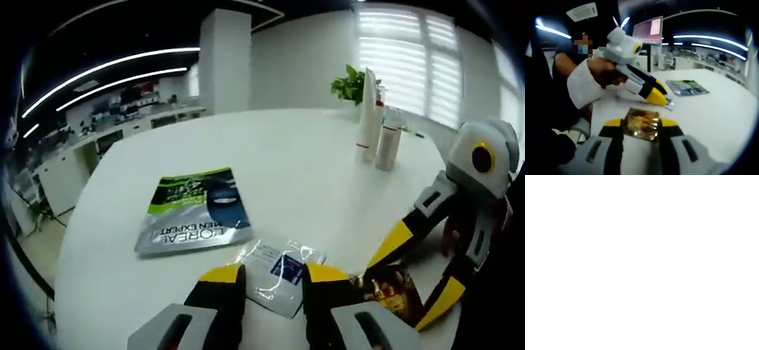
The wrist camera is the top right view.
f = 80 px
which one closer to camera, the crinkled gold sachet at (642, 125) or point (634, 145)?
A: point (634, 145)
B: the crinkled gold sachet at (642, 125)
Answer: A
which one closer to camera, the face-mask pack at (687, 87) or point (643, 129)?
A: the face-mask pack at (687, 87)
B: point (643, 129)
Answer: B
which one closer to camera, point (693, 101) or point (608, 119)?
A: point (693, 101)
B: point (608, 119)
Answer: B
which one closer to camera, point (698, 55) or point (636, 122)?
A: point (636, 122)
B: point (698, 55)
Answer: A
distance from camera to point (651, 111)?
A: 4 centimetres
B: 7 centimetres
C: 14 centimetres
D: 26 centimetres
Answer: C
